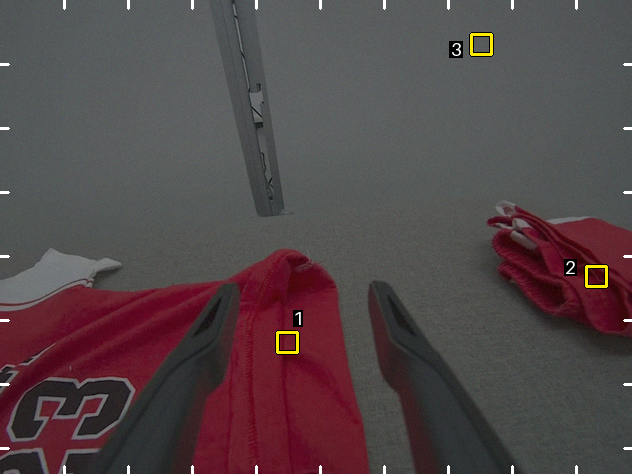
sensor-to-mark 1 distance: 8.8 inches
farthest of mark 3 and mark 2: mark 3
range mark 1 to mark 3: 26.2 inches
